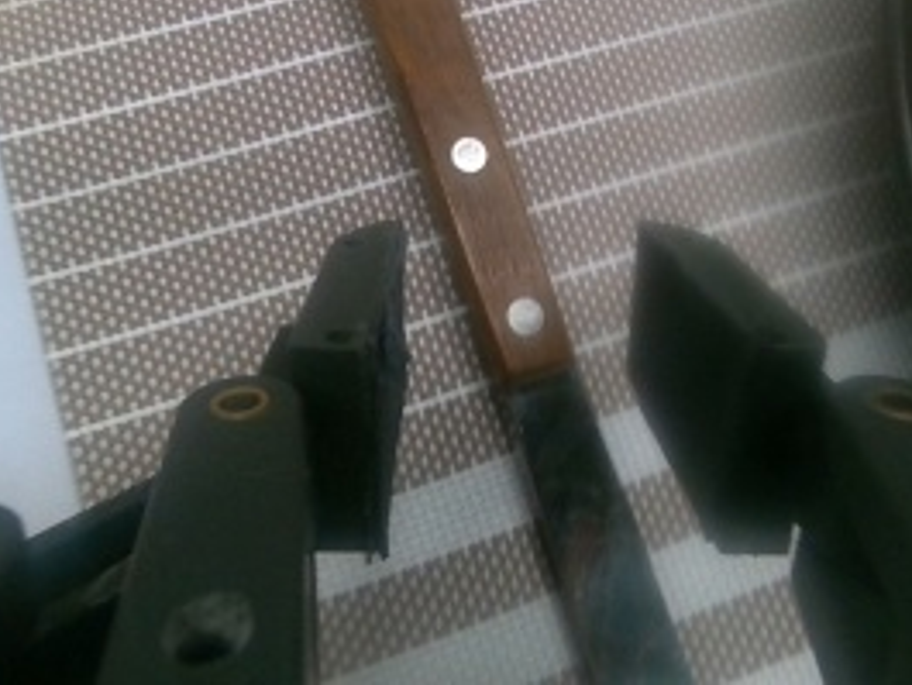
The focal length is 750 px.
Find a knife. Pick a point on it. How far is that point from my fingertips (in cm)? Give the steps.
Where the fingertips would meet: at (507, 321), depth ≈ 11.4 cm
Knife: at (628, 645), depth ≈ 11.5 cm
Ahead = object depth - fingertip depth = 11.5 - 11.4 = 0.1 cm
Right of the fingertips ≈ 1.9 cm
Down from the fingertips ≈ 5.0 cm
Straight-line distance = √(ahead² + right² + down²) = √(0.1² + 1.9² + 5.0²) = 5.3 cm
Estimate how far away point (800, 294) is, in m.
0.132
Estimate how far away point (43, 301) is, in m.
0.121
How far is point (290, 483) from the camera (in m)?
0.061
